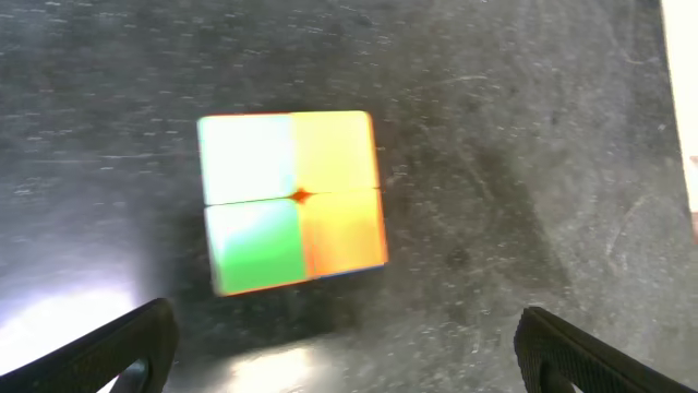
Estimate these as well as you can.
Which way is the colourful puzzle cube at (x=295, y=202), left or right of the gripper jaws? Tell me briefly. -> My answer: left.
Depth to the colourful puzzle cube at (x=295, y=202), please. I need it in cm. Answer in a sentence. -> It's about 10.3 centimeters away.
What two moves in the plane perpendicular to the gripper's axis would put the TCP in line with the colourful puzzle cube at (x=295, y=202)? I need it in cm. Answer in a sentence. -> The gripper should go 1.6 centimeters left and 2.4 centimeters up.
